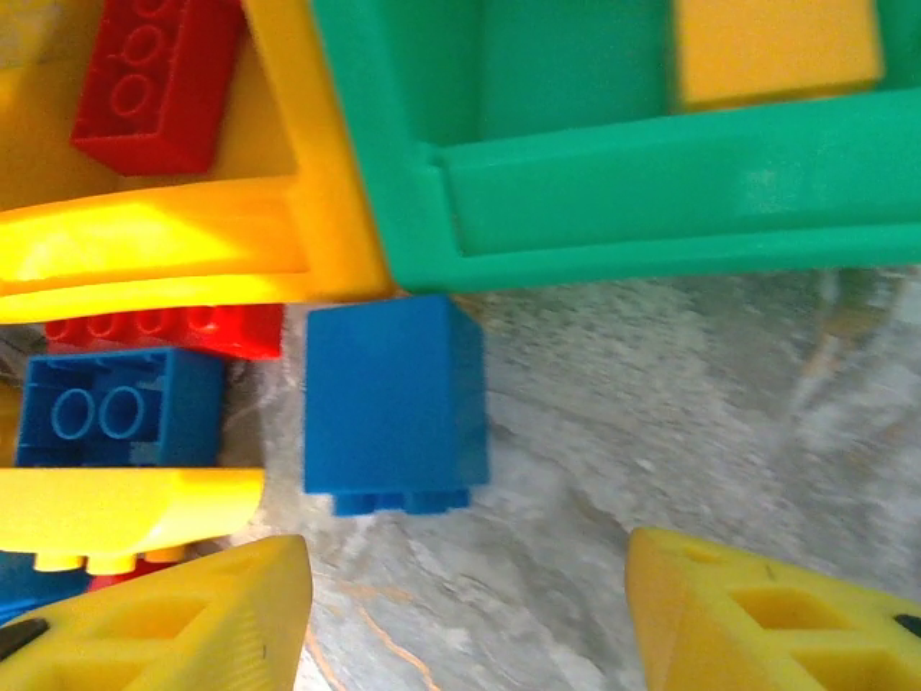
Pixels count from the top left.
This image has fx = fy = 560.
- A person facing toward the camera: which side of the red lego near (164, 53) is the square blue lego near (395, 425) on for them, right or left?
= left
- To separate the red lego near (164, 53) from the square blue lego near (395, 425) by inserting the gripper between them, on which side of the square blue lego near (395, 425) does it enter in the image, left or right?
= left
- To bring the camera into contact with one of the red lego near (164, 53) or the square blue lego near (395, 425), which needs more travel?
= the red lego
